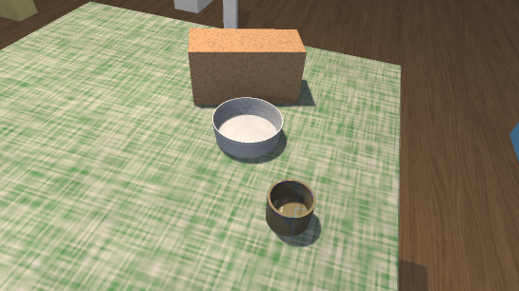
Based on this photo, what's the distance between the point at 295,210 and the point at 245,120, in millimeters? 139 mm
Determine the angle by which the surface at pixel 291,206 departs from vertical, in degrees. 90 deg
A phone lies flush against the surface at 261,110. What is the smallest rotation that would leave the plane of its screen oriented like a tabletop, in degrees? 83 deg
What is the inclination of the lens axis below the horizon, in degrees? 44 deg
